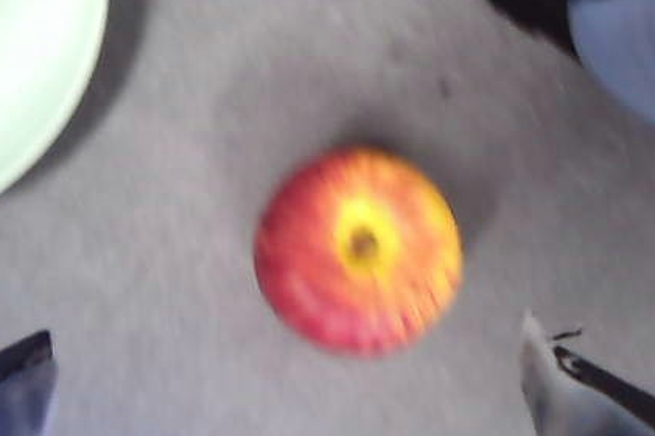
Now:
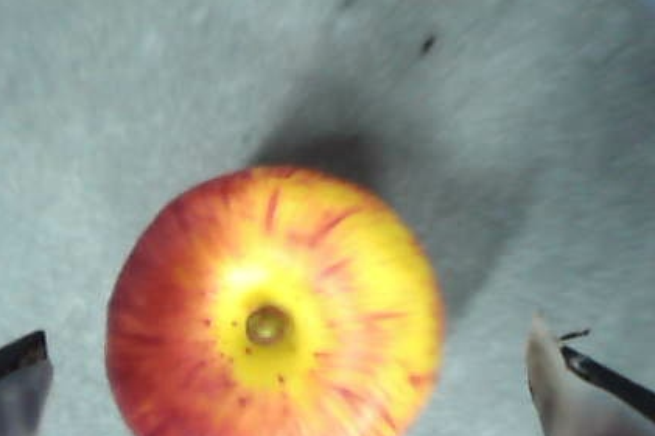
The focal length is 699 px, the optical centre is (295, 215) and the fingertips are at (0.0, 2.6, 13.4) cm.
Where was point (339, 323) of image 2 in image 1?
[409, 243]
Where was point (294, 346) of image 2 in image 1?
[380, 256]
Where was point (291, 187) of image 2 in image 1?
[383, 163]
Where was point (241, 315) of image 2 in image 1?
[351, 236]
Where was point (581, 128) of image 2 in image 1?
[536, 153]
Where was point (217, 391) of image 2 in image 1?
[336, 279]
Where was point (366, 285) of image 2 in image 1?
[424, 223]
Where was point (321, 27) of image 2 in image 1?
[378, 71]
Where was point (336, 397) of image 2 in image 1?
[405, 285]
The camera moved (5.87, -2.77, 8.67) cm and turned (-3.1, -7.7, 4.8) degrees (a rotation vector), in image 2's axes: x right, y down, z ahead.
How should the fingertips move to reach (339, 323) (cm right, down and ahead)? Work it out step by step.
Same point in image 1: (409, 243)
Lens distortion: small
Corrected for the turn = (409, 243) rotated by (3.1, 7.7, -4.8) degrees = (508, 191)
Parallax in x = 508 - 339 = 169 px
Pixels from centre = 508 - 295 = 213 px
Depth = (focal length * move right - pixels from centre * move ahead) / parallax = (699 * 5.87 - 213 * 8.67) / 169 = (4103.13 - 1846.71) / 169 = 2256.42 / 169 = 13.4 cm
Right of the camera = (x - centre x) * depth / focal length = (339 - 295) * 13.4 / 699 = 0.8 cm
Down from the camera = (y - centre y) * depth / focal length = (323 - 215) * 13.4 / 699 = 2.1 cm
Offset = (right, down, depth) - fingertips = (0.8, 2.1, 13.4) - (0.0, 2.6, 13.4) = (0.8, -0.5, 0.0) cm
Would closing now pinch that exact spot? yes
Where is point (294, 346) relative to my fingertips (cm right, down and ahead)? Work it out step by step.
Same point in image 1: (380, 256)
Lens distortion: small
Corrected for the turn = (380, 256) rotated by (3.1, 7.7, -4.8) degrees = (479, 207)
Parallax in x = 479 - 294 = 185 px
Pixels from centre = 479 - 295 = 184 px
Depth = (focal length * move right - pixels from centre * move ahead) / parallax = (699 * 5.87 - 184 * 8.67) / 185 = (4103.13 - 1595.28) / 185 = 2507.85 / 185 = 13.6 cm
Right of the camera = (x - centre x) * depth / focal length = (294 - 295) * 13.6 / 699 = 0.0 cm
Down from the camera = (y - centre y) * depth / focal length = (346 - 215) * 13.6 / 699 = 2.5 cm
Offset = (right, down, depth) - fingertips = (0.0, 2.5, 13.6) - (0.0, 2.6, 13.4) = (0.0, -0.1, 0.2) cm
Would closing now pinch that exact spot? yes
